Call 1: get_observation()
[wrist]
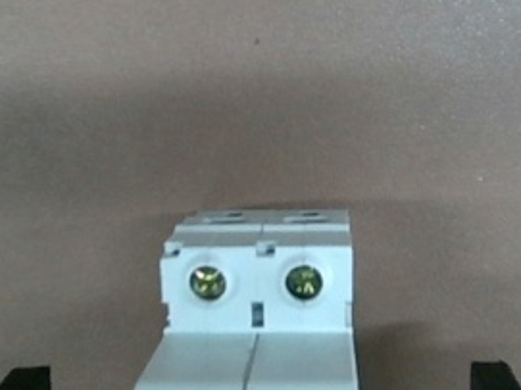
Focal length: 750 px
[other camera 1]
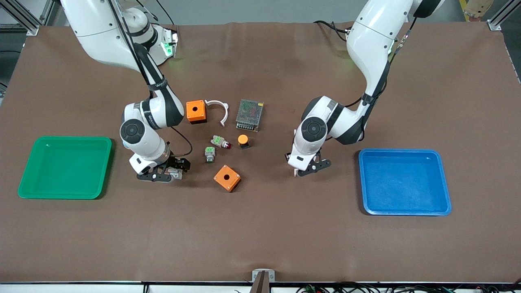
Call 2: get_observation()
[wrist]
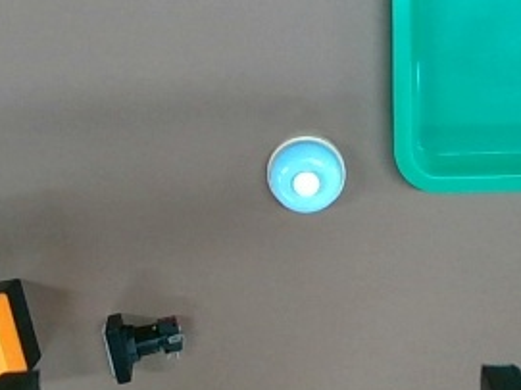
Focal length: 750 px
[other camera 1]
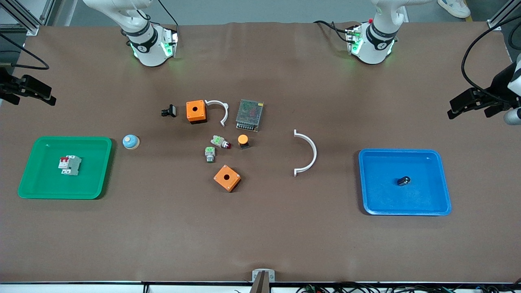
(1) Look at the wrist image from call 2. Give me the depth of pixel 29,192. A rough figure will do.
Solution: 65 centimetres
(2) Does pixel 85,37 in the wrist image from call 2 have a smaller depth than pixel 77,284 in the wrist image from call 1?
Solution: Nope
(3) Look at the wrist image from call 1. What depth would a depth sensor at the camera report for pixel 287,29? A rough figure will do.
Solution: 17 centimetres
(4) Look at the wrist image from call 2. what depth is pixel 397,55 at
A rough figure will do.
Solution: 56 centimetres
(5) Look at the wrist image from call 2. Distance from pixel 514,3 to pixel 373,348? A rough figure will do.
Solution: 32 centimetres
